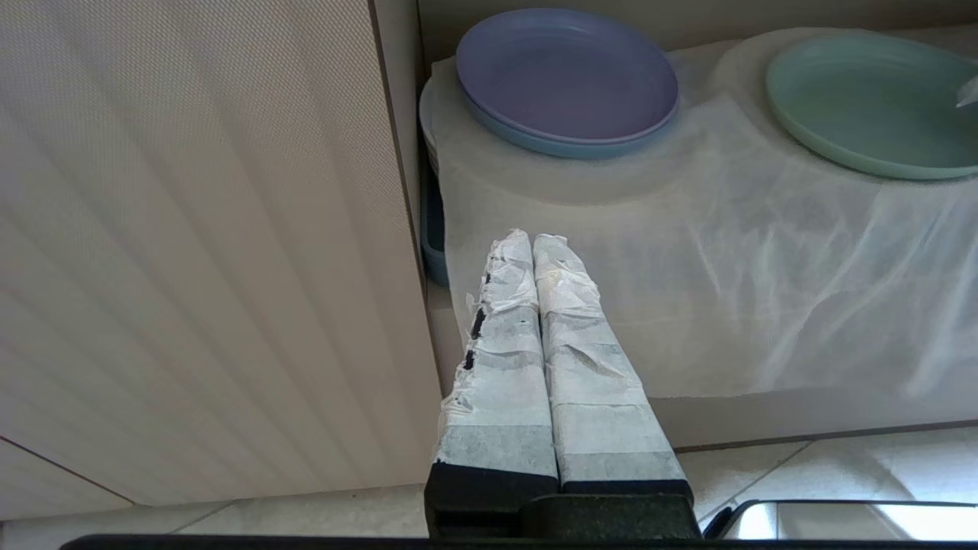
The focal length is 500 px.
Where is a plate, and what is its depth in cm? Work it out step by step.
Pixel: (565, 73)
Edge pixels: (457, 64), (677, 88)
Span in pixels = √((677 - 457)² + (88 - 64)²) = 221 px
True span ≈ 19.3 cm
Depth = focal length × true span / span in pixels = 500 × 19.3 / 221 = 43.7 cm
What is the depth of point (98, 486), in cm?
58.8
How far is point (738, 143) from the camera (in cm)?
41.2
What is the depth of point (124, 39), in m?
0.185
